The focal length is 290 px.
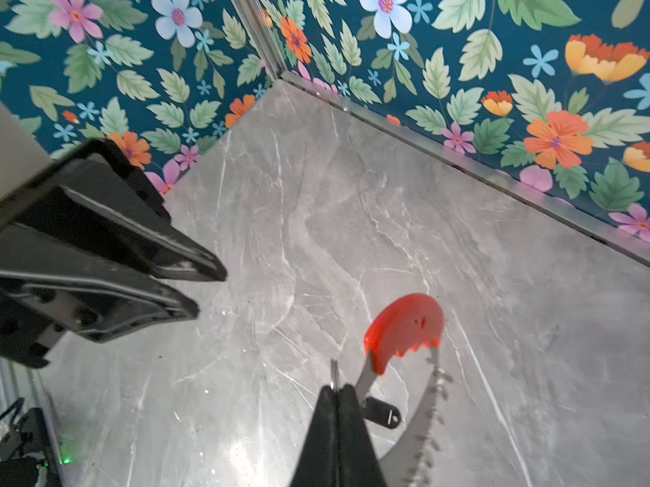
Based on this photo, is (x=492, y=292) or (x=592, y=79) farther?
(x=492, y=292)

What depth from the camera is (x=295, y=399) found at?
1.284ft

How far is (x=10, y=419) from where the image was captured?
1.641 ft

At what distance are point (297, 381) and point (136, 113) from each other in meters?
0.561

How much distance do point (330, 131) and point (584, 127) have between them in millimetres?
378

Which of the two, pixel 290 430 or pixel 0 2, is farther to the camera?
pixel 0 2

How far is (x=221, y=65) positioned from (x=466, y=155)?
0.542m

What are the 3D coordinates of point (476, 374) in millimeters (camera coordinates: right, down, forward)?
(176, 143, 338)

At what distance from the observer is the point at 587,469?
0.281 metres

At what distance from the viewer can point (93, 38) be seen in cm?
48.4

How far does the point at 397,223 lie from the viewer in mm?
439

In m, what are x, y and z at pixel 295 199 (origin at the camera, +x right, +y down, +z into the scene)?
(-0.050, -0.073, 0.518)

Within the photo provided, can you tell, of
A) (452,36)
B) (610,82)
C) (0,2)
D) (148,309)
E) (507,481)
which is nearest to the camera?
(148,309)

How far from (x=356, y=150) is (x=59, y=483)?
65.7cm

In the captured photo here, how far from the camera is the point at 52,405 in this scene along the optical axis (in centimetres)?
51.0

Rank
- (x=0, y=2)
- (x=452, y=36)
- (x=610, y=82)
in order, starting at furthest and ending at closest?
1. (x=0, y=2)
2. (x=452, y=36)
3. (x=610, y=82)

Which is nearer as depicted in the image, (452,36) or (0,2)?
(452,36)

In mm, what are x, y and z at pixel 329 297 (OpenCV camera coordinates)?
(9, 73, 429)

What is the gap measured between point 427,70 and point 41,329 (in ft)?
1.527

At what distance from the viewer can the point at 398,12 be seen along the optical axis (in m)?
0.368

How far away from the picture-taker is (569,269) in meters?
0.347

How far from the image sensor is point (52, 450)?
1.563 ft

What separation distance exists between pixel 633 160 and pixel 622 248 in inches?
4.31
